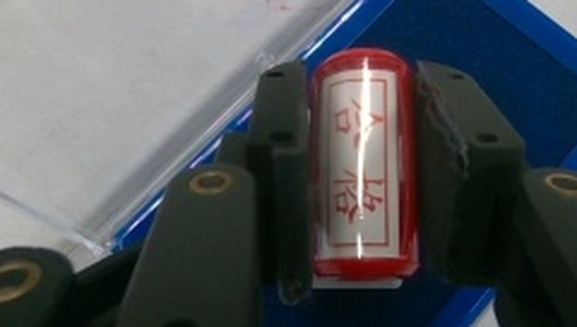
How far is pixel (37,99) beyond the red stamp at (364,162) as seen from the camera? Measure in m. Just the number.
Answer:
0.065
How much extra distance from the camera does pixel (39,234) have compared with pixel (344,256)? Measure in m. Just the number.
Answer:
0.057
Tell me how far into the scene pixel (296,138) sits, measured from the camera. Measure in m. Just the number.
Answer:
0.088
Depth ordering question: pixel (121,198) in front of pixel (268,215) relative to the camera? Write 1 for yes and 0 for no.
Answer:
0
If I'm looking through this camera, how far away is pixel (513,51)? Measure in m. Just the number.
Answer:
0.147
